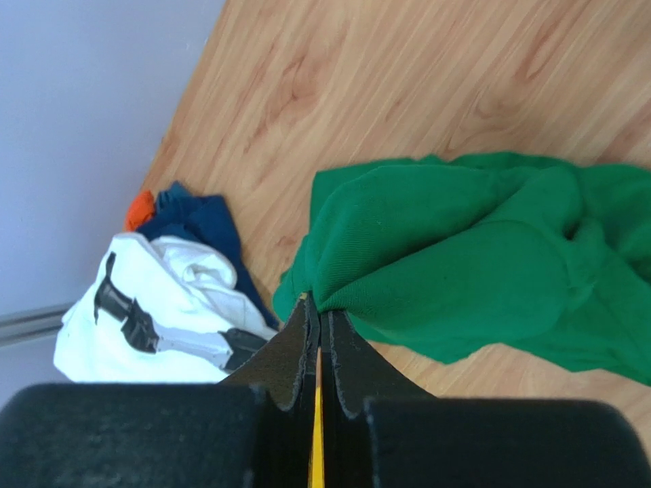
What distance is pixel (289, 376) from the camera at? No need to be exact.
0.08 m
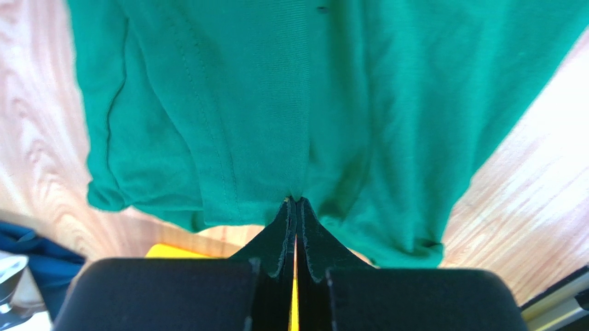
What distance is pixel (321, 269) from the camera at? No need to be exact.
0.07 m
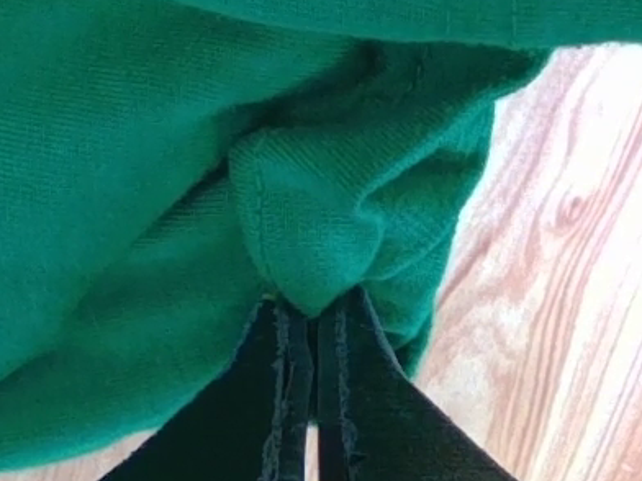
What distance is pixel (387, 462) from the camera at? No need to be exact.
0.09 m
